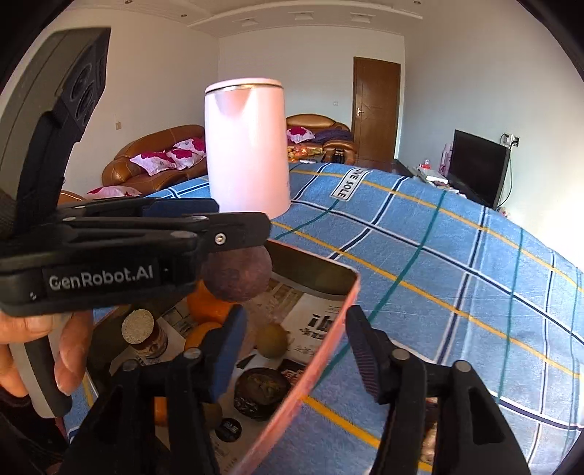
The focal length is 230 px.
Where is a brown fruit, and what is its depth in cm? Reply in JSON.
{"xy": [238, 274], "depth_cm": 11.8}
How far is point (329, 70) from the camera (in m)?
2.987
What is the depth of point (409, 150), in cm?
311.9
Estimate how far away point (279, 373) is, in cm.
12.9
